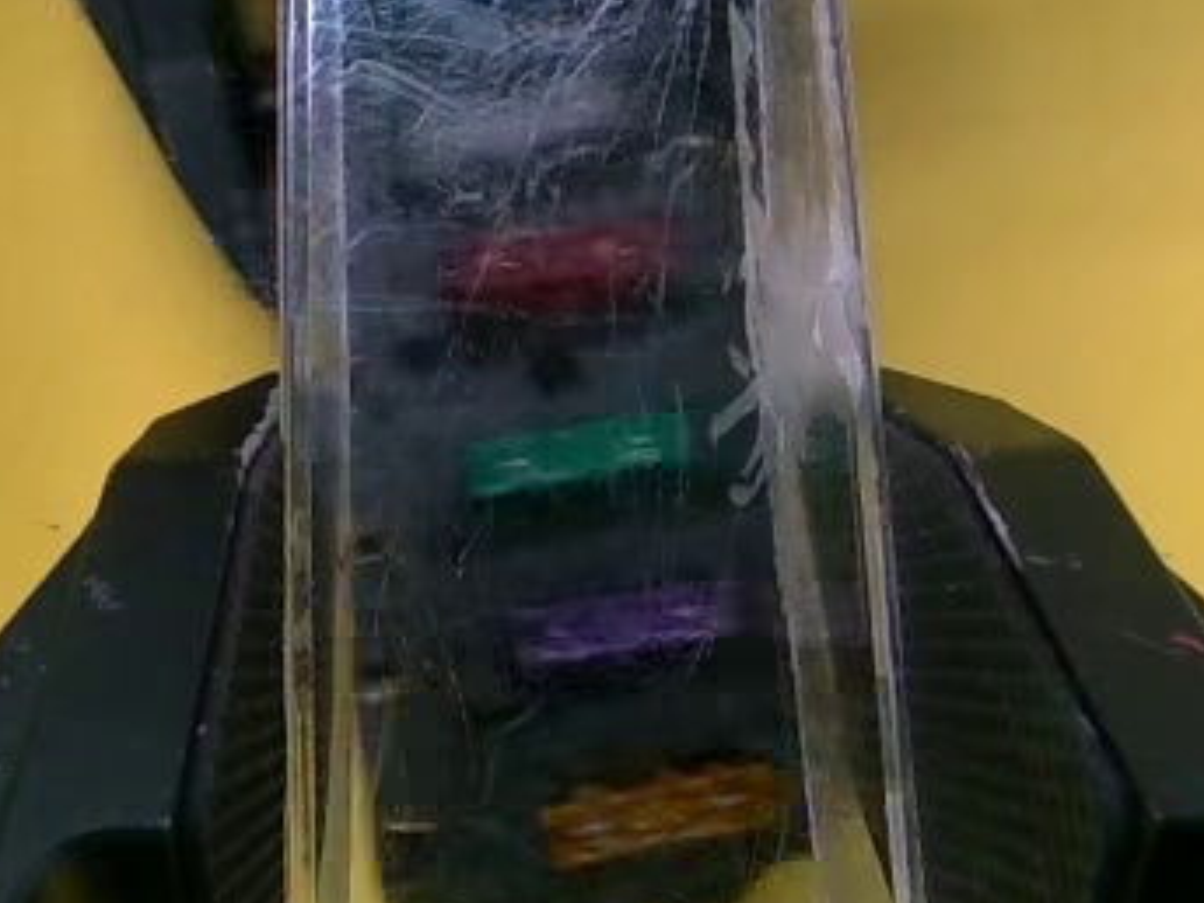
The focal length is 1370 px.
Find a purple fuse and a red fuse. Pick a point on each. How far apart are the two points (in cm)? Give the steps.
Purple fuse: pixel (684, 617), depth ~ 9.3 cm
Red fuse: pixel (551, 274), depth ~ 9.6 cm
Offset across the image ~ 2.5 cm
Depth offset = 9.6 - 9.3 = 0.3 cm
Straight-line distance = sqrt(offset across the image**2 + depth offset**2) = sqrt(2.5**2 + 0.3**2) = 2.5 cm
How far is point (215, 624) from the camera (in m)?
0.067
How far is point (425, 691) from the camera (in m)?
0.093
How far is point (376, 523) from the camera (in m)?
0.093
